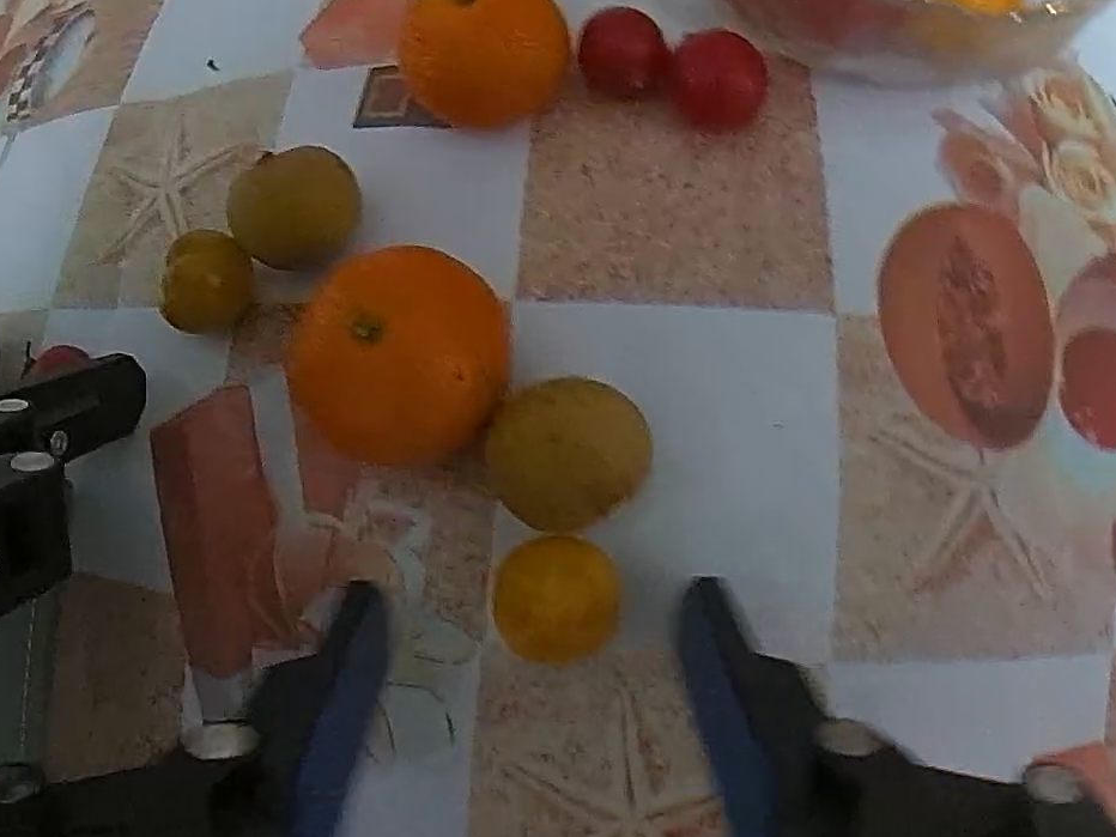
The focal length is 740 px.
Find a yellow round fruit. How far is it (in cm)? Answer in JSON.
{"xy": [558, 588], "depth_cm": 11.5}
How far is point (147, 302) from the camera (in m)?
0.161
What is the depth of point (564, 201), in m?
0.148
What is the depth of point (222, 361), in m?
0.153
